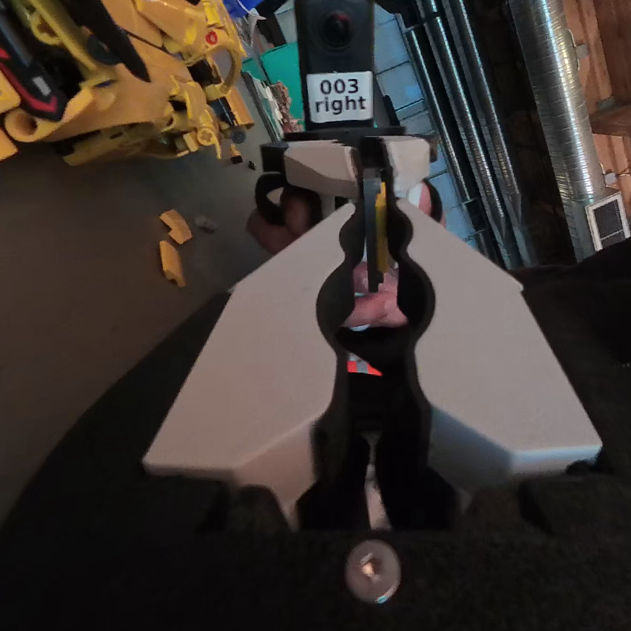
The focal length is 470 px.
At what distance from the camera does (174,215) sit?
0.24 metres

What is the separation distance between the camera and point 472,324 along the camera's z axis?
0.09 m

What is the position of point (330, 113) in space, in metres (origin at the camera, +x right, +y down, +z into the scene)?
(0.011, -0.130, 0.278)

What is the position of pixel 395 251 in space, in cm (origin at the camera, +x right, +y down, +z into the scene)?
(2.4, -1.9, 12.8)

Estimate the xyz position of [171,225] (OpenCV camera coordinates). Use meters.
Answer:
(-0.066, -0.047, 0.233)

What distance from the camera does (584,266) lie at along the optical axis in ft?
1.26

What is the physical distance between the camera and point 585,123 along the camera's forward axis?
3338mm

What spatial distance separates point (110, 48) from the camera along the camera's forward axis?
10.1 centimetres

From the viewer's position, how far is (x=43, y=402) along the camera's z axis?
0.13 metres

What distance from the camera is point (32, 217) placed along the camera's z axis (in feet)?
0.48

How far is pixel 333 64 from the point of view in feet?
0.84

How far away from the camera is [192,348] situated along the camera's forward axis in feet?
0.29

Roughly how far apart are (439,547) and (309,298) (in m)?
0.05
